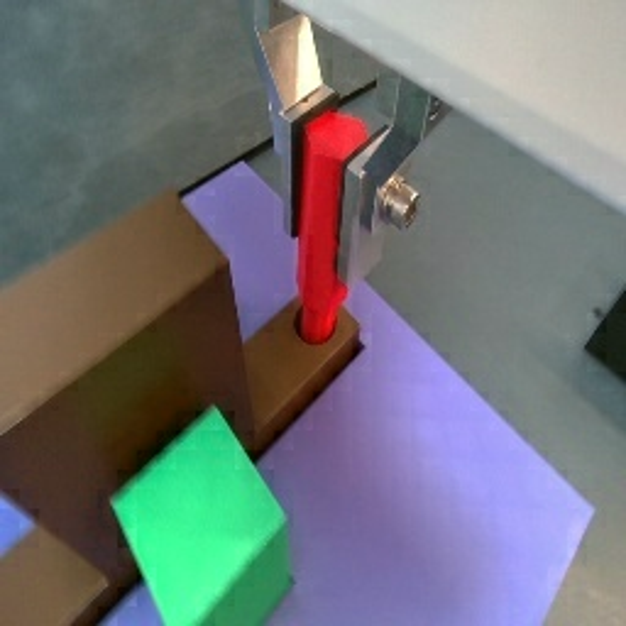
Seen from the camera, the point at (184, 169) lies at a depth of 31.6 centimetres.
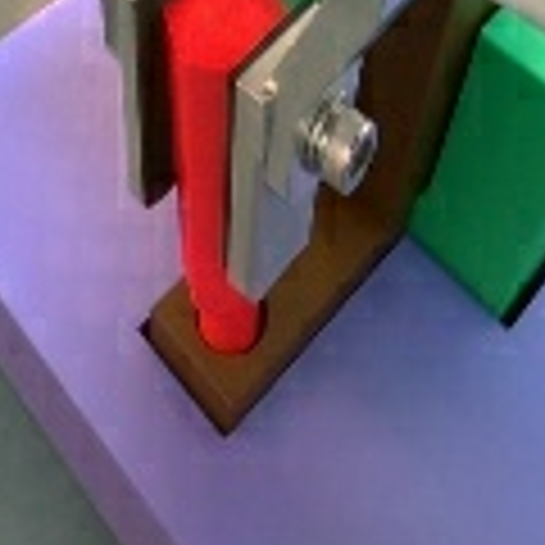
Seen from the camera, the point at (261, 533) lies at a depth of 16.7 centimetres.
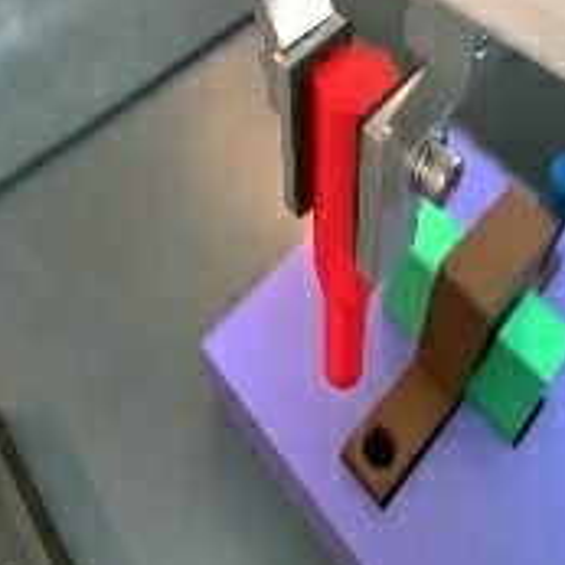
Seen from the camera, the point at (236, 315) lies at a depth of 32.7 centimetres.
